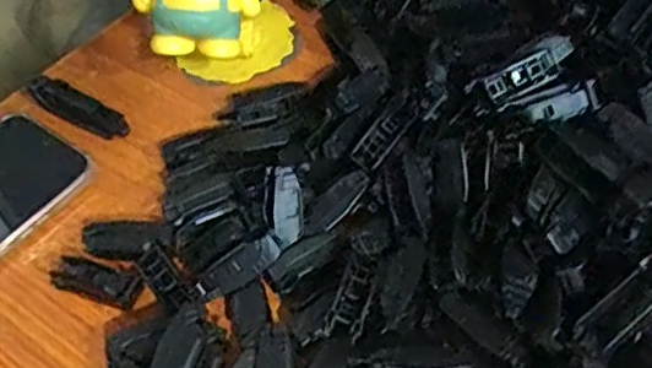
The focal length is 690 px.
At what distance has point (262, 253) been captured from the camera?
0.348 meters

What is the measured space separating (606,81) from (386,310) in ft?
0.515

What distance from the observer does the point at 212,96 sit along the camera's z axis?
459mm

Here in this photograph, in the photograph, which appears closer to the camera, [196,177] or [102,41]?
[196,177]

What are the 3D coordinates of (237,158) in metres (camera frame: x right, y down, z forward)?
(-0.051, -0.014, 0.395)

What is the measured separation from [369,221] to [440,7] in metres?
0.141

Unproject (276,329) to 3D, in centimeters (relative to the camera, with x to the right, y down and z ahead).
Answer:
(-2.4, 7.1, 33.6)

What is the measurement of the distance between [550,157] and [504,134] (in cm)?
2.8

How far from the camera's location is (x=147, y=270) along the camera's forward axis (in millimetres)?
364

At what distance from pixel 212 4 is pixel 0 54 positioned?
0.349 meters

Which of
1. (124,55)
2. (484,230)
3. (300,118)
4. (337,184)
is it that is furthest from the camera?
(124,55)

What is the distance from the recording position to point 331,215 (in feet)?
1.226

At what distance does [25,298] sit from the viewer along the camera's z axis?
0.367m

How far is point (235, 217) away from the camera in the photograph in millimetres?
368

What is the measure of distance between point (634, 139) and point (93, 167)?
298 mm

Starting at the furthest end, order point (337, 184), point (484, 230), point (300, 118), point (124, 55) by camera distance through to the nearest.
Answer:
point (124, 55) → point (300, 118) → point (337, 184) → point (484, 230)

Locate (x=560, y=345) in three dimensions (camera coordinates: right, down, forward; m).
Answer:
(0.101, 0.069, 0.297)

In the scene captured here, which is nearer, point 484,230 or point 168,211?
point 484,230

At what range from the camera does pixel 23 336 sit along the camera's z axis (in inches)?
13.91

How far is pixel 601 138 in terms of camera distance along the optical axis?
0.338m

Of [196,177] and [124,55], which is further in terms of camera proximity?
[124,55]

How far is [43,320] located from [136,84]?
0.186 metres

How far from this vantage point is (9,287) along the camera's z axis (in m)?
0.373
